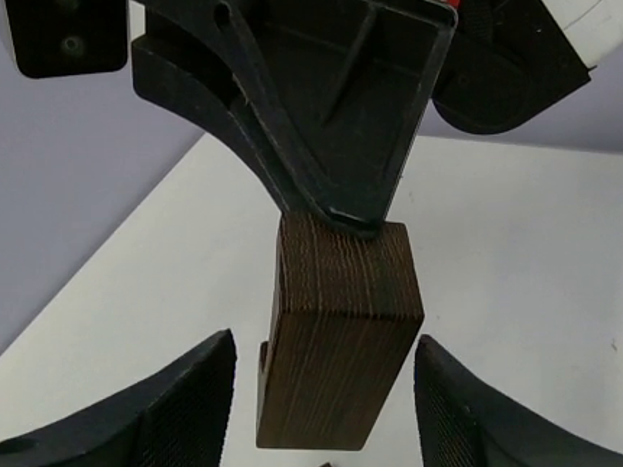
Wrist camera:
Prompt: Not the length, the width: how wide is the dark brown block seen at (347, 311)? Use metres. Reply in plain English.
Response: The span of the dark brown block seen at (347, 311) from edge to edge is 0.03 metres.

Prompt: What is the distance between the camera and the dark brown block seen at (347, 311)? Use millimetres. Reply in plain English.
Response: Relative to the camera, the dark brown block seen at (347, 311) sits at a depth of 115 millimetres.

